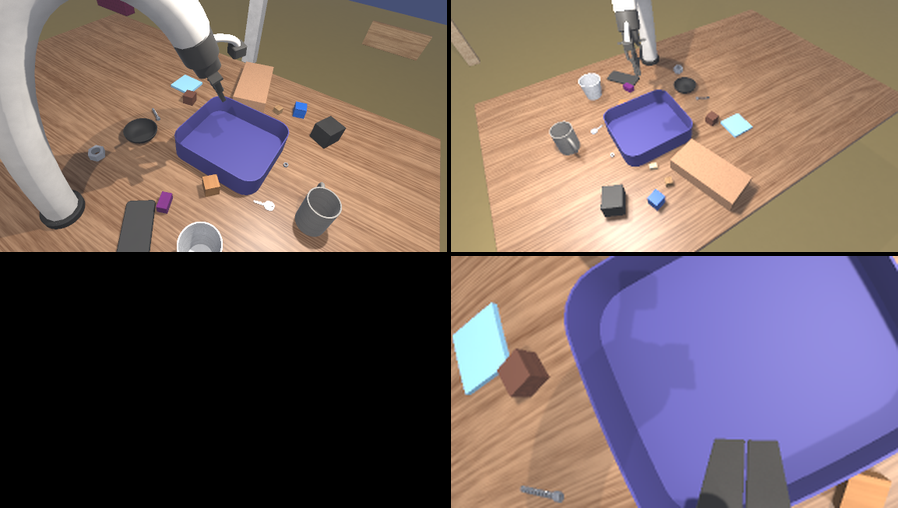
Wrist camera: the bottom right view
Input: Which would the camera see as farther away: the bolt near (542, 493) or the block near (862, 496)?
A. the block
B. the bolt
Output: B. the bolt
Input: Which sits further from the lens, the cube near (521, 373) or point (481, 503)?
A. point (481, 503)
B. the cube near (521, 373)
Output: A. point (481, 503)
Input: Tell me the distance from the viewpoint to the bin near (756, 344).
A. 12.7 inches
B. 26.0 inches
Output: A. 12.7 inches
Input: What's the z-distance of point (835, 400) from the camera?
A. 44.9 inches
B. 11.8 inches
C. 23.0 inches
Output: B. 11.8 inches
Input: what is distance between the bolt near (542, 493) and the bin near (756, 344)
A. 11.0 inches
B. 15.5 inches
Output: A. 11.0 inches
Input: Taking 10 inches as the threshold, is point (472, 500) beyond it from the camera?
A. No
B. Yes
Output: B. Yes
